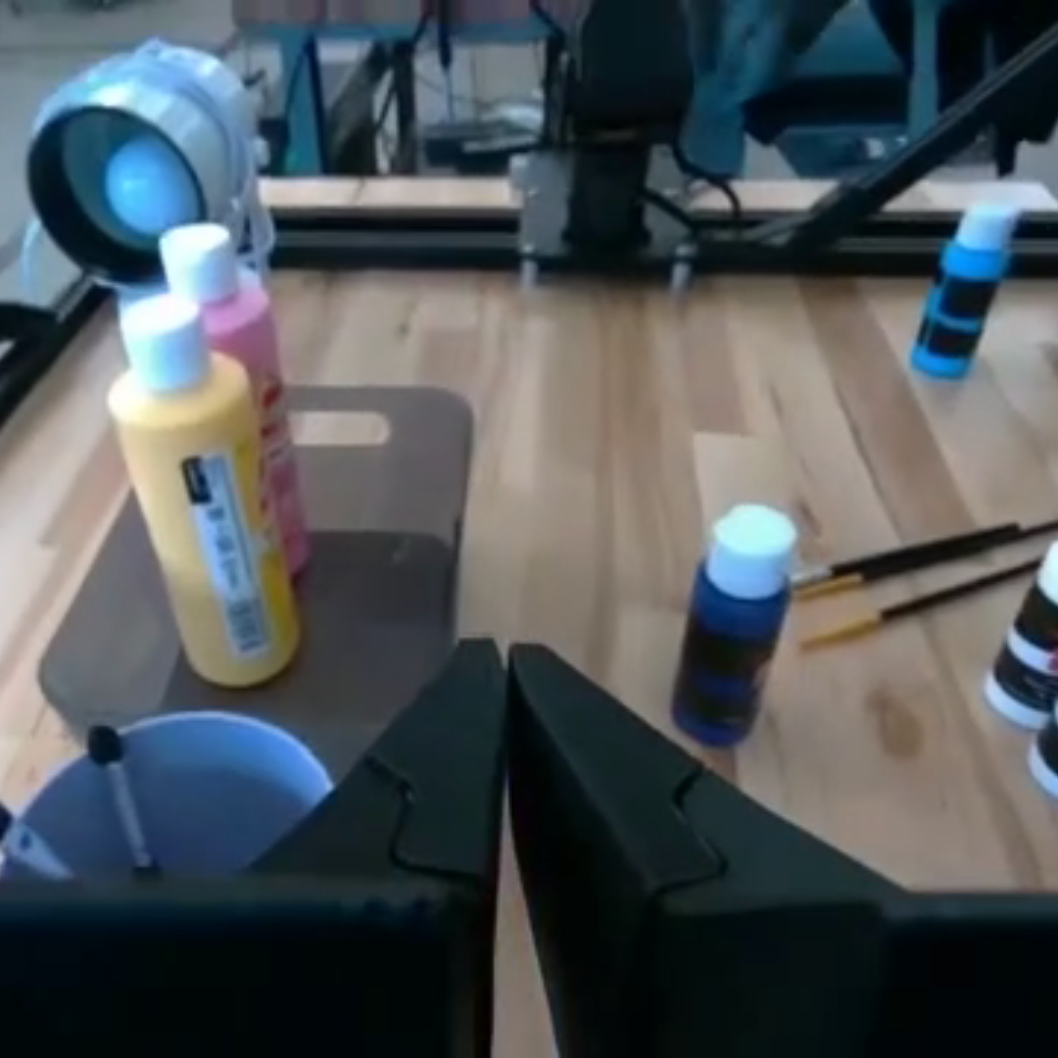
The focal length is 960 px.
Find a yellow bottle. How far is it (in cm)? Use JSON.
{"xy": [186, 421], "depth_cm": 32.4}
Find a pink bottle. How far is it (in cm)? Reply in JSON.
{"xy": [207, 274], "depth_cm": 36.6}
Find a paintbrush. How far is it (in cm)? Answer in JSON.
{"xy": [962, 589], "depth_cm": 43.3}
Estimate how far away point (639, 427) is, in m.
0.55
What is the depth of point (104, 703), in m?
0.40
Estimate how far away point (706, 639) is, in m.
0.35
